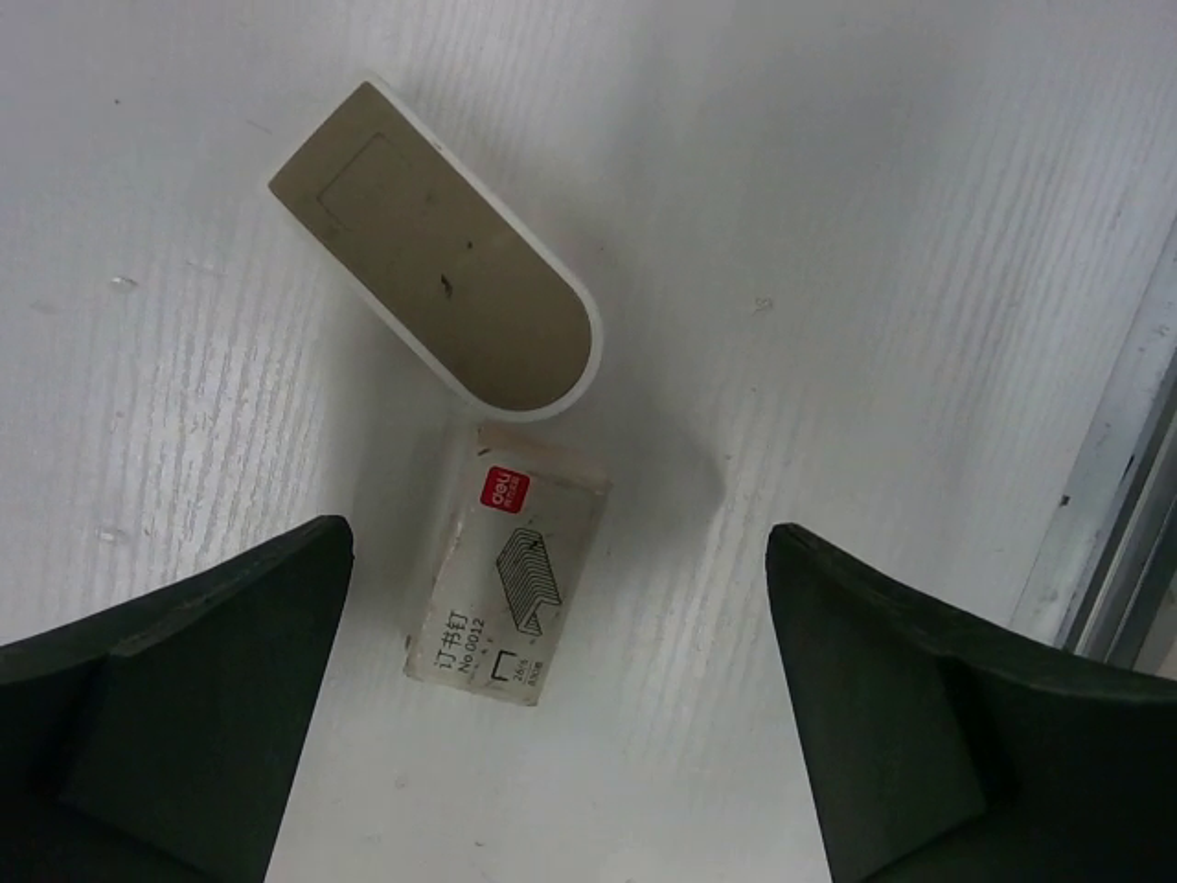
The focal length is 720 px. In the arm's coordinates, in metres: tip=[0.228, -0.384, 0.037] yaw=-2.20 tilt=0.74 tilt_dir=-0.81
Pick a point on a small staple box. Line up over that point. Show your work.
Small staple box: pixel (506, 567)
Where the gripper would land: (554, 534)
Offset right in the image ≈ -0.009 m
Offset up in the image ≈ -0.006 m
Image right, in the arm's axes = (cos(yaw), sin(yaw)) = (cos(-2.20), sin(-2.20)) = (-0.589, -0.808)
Image up, in the arm's axes = (-sin(yaw), cos(yaw)) = (0.808, -0.589)
Move = offset right × image right + offset up × image up = -0.009 × (-0.589, -0.808) + (-0.006) × (0.808, -0.589) = (0.000, 0.011) m
New position = tip + move = (0.228, -0.384) + (0.000, 0.011) = (0.228, -0.373) m
Distance to move = √(0.000² + 0.011²) = 0.011 m
Lined up before moving (within 0.02 m)? 0.011 < 0.02, so yes
